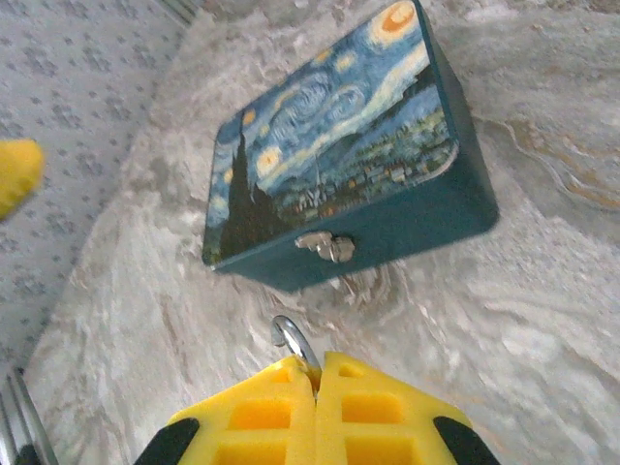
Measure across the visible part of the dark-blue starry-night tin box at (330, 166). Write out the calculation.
Real size ≈ 14.2 cm
Opposite edges: (300, 68), (362, 269)
Size in pixels = √((362 − 300)² + (269 − 68)²) = 210 px
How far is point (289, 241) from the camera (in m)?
0.208
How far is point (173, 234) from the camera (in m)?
0.445
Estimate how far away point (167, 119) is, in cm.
59.9
